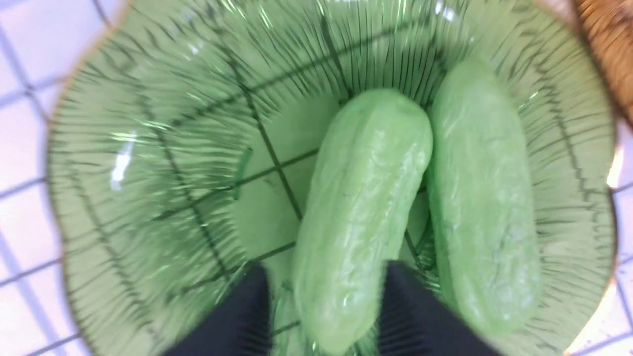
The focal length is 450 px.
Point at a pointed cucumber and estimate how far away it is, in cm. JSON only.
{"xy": [361, 213], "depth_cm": 18.3}
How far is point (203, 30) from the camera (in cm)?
19.7
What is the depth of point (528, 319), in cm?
20.0
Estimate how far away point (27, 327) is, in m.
0.227
